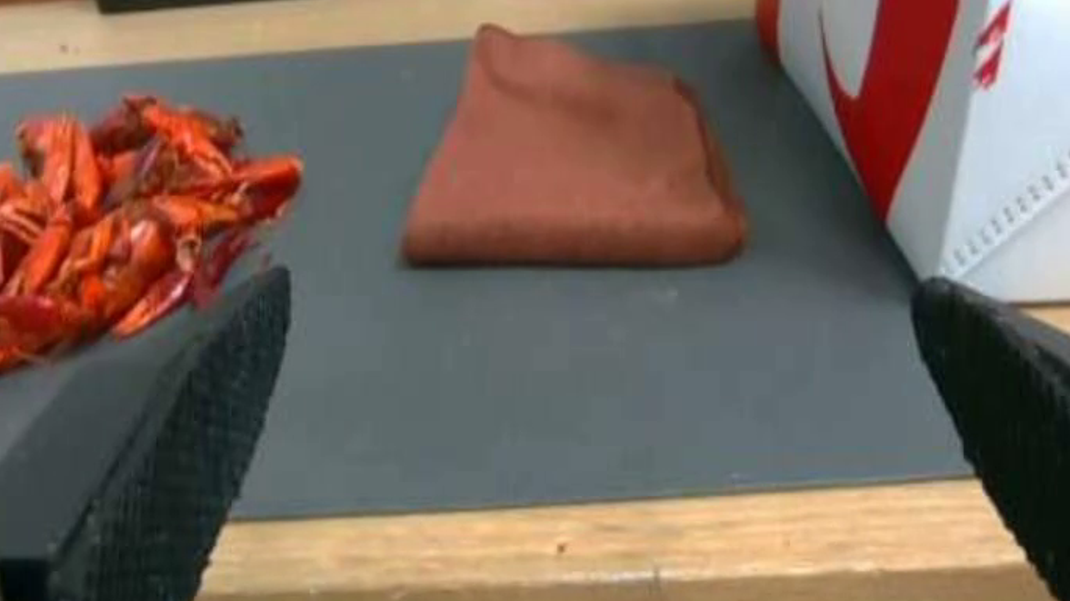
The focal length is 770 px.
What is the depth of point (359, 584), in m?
0.220
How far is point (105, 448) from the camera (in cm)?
8.2
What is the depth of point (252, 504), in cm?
24.2
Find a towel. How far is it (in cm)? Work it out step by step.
Pixel: (576, 158)
Opposite edges: (439, 144), (718, 147)
Span in pixels = sqrt((718 - 439)^2 + (147 - 144)^2) = 279 px
Physical span: about 13.9 cm
Depth = focal length * physical span / span in pixels = 770 * 13.9 / 279 = 38.4 cm
